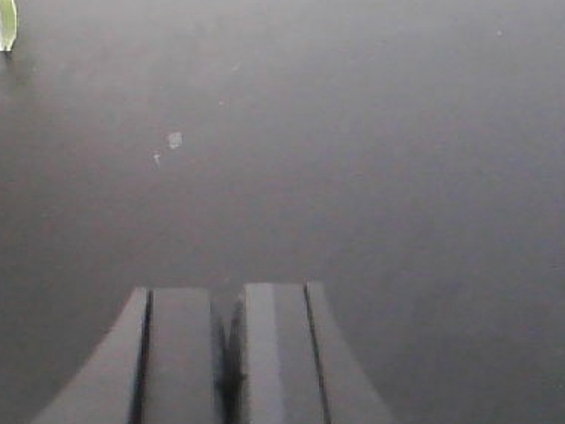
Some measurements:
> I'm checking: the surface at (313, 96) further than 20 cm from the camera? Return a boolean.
True
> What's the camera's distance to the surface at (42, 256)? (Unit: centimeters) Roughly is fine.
33 cm.
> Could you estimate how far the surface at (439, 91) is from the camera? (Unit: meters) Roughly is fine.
0.40 m.
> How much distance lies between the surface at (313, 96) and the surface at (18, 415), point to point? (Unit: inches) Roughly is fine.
9 in.
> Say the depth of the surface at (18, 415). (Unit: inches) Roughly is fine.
10 in.
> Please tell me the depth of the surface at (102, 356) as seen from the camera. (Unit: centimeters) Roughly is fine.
10 cm.
